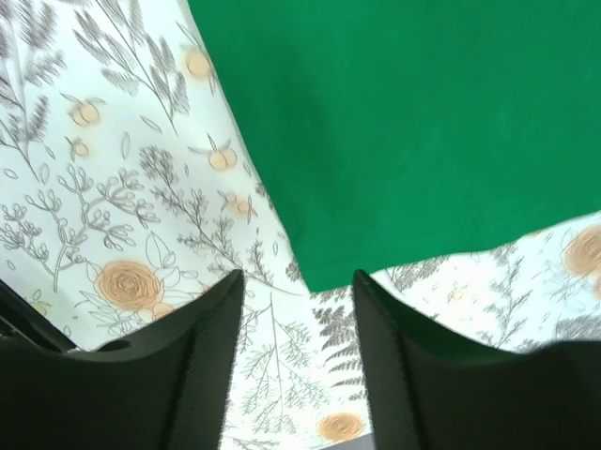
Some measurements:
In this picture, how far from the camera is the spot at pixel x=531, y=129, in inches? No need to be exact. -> 8 in
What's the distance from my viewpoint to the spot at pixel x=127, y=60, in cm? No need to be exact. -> 17 cm
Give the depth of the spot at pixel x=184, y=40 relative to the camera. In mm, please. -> 167 mm
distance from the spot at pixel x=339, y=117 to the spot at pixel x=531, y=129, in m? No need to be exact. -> 0.11 m
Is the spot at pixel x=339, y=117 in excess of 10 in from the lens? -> No
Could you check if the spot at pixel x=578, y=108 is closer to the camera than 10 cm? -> No
